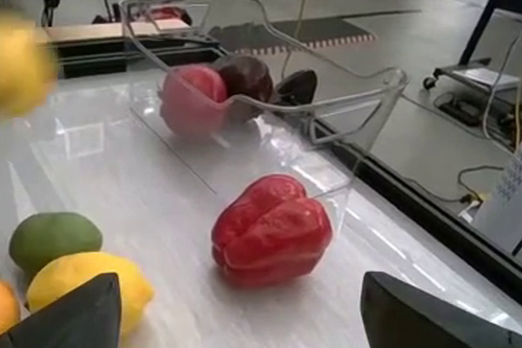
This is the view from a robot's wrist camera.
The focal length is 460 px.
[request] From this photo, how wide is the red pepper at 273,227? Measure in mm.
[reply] approx. 76 millimetres
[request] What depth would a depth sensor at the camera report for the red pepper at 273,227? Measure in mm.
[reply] approx. 296 millimetres
